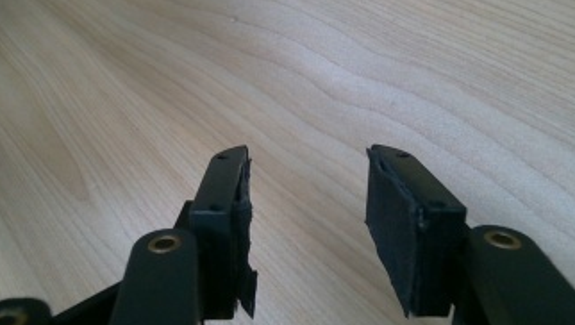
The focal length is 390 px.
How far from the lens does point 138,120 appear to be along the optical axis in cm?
18.8

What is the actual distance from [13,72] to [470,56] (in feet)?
0.803

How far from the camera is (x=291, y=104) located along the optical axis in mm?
171

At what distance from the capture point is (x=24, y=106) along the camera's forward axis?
0.687 ft

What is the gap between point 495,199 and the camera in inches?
5.51

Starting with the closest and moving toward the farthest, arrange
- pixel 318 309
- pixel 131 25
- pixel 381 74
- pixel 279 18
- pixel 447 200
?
pixel 447 200
pixel 318 309
pixel 381 74
pixel 279 18
pixel 131 25

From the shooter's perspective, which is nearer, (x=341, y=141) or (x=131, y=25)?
(x=341, y=141)

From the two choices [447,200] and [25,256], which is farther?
[25,256]

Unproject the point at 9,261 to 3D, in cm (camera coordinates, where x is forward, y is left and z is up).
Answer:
(17.7, 12.9, -4.6)

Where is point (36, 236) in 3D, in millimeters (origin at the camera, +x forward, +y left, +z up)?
(178, 117, -35)

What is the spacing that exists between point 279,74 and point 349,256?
0.086 metres

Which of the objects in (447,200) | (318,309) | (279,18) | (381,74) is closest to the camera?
(447,200)

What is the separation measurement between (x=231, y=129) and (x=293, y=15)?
6.5 cm

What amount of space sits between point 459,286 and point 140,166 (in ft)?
0.482

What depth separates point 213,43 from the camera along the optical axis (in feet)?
0.633

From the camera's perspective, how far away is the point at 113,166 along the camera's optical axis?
18.2cm

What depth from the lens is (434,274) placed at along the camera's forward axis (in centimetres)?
7.5

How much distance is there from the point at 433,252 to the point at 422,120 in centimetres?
9.3

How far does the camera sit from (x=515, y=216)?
0.448 ft

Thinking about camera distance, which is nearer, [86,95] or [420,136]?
[420,136]

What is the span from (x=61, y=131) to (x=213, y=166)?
14.7cm

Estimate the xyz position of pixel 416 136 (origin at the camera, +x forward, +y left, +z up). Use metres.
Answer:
(0.154, -0.051, 0.010)

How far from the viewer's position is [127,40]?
20.8cm
